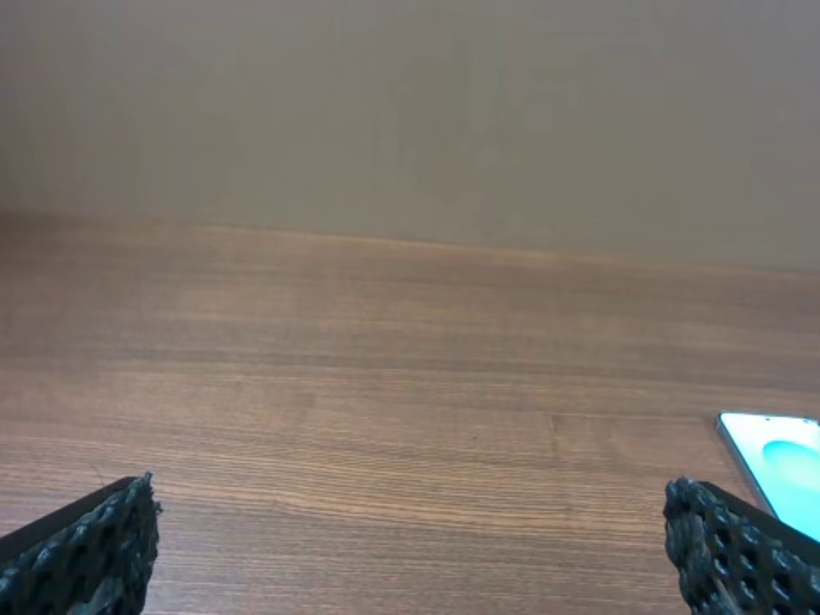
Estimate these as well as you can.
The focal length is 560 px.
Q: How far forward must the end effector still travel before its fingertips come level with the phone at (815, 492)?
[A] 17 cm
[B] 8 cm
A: A
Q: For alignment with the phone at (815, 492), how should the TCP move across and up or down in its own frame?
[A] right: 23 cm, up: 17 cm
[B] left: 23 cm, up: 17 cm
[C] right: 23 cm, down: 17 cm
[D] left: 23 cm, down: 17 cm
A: C
